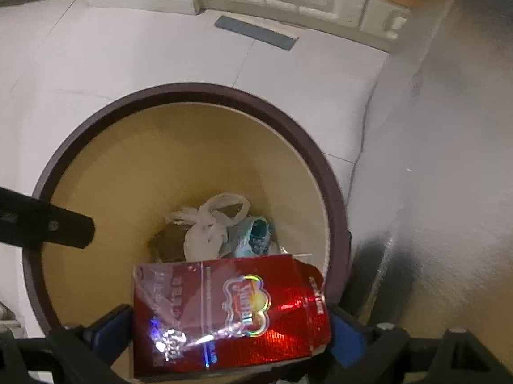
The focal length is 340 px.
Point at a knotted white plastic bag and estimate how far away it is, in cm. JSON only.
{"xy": [206, 230], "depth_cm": 42.7}
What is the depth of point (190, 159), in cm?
33.6
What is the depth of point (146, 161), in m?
0.314
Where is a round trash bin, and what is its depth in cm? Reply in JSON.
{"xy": [179, 89], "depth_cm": 24.1}
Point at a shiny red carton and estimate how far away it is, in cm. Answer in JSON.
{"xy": [228, 315], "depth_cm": 11.9}
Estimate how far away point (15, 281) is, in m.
0.737
